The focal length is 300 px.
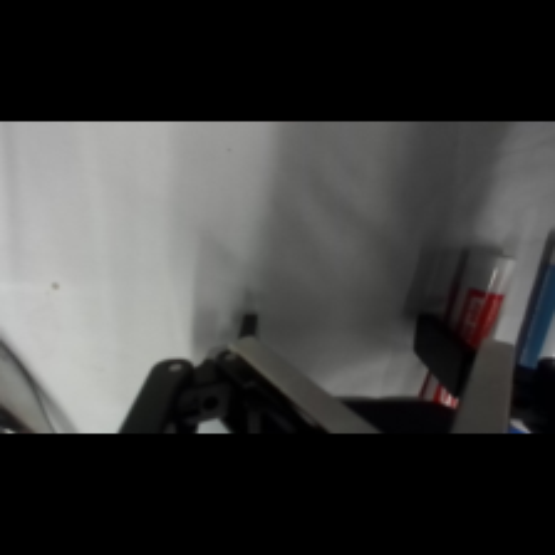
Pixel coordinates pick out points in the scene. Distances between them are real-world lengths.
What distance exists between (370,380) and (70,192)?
0.178 meters

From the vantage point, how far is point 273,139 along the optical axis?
0.135m

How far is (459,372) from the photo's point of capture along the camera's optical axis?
11.4cm

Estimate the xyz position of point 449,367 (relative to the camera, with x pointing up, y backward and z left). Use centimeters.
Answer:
(-3.5, -12.0, -6.8)

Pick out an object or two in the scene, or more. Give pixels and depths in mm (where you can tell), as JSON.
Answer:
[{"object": "blue pen", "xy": [543, 310]}, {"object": "red pen", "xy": [481, 301], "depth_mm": 144}]

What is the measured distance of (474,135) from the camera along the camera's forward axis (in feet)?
0.430

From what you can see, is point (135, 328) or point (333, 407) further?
point (135, 328)

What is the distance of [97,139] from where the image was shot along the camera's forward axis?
0.138 metres

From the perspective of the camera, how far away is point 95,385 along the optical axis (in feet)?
0.552

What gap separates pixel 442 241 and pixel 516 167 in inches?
1.72

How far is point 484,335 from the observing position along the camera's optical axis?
141 millimetres

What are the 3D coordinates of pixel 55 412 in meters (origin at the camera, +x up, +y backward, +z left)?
(-0.076, -0.174, 0.129)

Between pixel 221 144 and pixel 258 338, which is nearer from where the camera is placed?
pixel 221 144

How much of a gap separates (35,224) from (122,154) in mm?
58

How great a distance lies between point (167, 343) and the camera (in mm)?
160

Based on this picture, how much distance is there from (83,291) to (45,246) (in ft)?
0.092

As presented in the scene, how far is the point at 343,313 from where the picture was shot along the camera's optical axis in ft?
0.499
